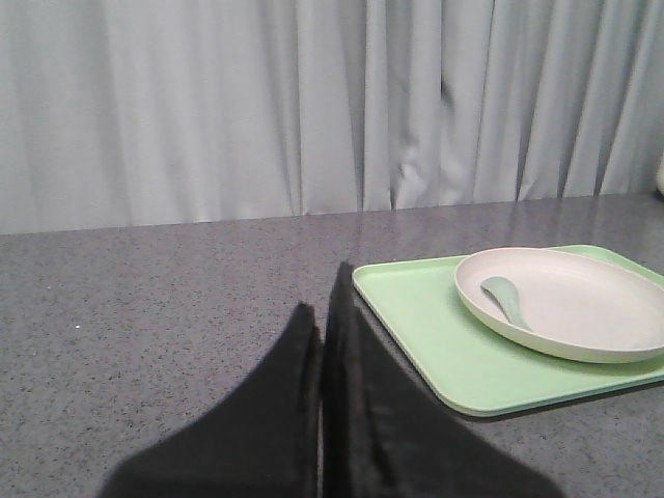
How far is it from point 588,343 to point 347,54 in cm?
52.2

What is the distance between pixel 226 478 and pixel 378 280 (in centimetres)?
56.5

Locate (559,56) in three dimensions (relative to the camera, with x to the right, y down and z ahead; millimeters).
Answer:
(388, -290, 877)

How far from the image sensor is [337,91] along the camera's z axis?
0.787m

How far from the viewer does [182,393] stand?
415 millimetres

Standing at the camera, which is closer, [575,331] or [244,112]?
[575,331]

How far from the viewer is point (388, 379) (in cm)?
8.5

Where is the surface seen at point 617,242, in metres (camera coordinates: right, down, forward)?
(0.427, 0.024, 0.770)

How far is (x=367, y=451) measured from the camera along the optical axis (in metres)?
0.068

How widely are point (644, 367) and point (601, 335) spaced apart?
0.173 ft

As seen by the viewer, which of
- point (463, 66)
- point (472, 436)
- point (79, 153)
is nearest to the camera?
point (472, 436)

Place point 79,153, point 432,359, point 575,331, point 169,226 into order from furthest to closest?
1. point 169,226
2. point 79,153
3. point 575,331
4. point 432,359

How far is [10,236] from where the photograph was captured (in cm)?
71.4

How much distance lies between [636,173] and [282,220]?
2.348 ft

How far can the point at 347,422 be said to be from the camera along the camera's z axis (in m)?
0.081

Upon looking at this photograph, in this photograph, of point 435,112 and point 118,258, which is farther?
point 435,112

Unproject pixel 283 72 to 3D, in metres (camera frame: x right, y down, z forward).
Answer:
(-0.073, -0.230, 0.762)

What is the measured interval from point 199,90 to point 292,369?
0.707 meters

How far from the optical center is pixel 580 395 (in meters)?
0.423

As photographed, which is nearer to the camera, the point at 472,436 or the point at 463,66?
the point at 472,436

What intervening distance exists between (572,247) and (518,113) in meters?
0.292

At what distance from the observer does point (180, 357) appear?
0.460 m

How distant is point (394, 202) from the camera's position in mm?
903
